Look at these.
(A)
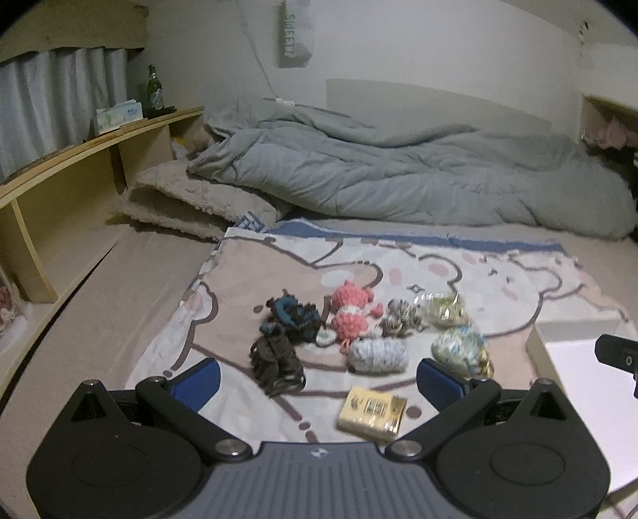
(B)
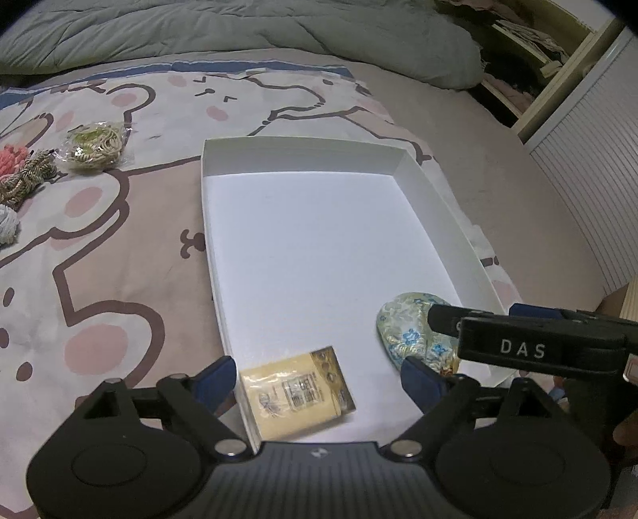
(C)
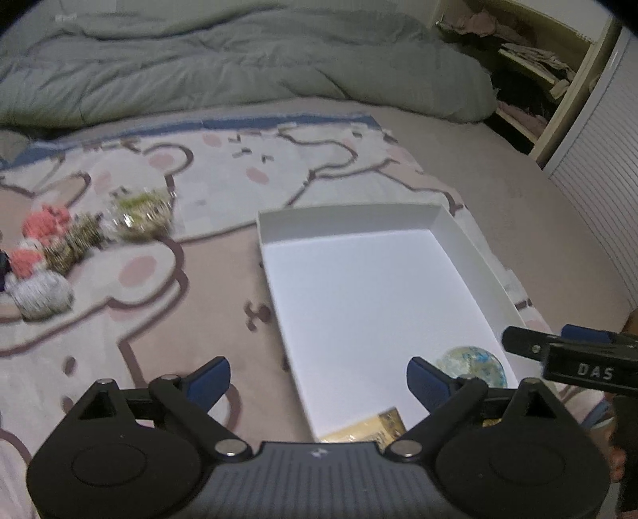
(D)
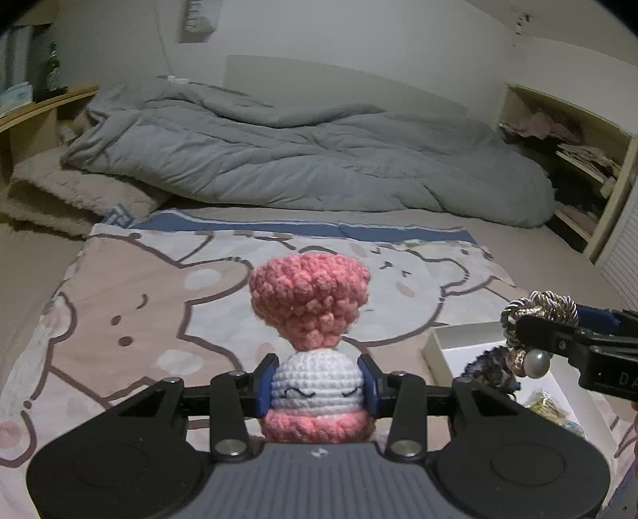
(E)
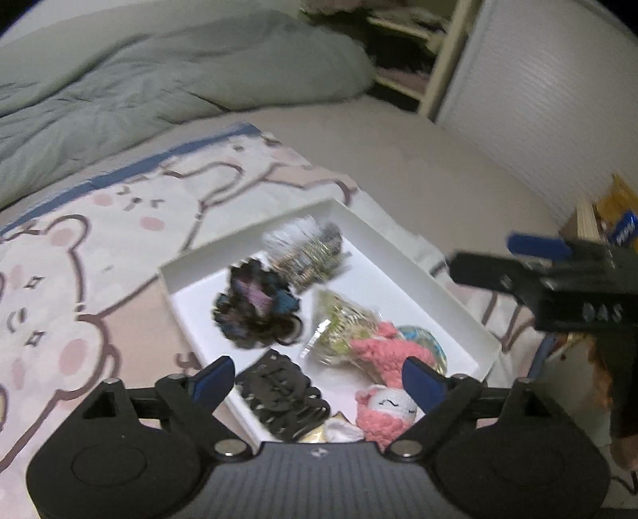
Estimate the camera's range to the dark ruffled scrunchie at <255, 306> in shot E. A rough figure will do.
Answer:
approx. 29 cm
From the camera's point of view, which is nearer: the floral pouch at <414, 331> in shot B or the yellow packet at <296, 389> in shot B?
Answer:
the yellow packet
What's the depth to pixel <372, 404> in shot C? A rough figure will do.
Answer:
approx. 26 cm
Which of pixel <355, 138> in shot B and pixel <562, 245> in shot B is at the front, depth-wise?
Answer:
pixel <355, 138> in shot B
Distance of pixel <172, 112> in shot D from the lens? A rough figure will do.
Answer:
approx. 67 cm
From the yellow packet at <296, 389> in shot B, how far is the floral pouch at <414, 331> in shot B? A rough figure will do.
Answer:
approx. 11 cm
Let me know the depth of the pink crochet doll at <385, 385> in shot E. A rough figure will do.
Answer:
approx. 26 cm
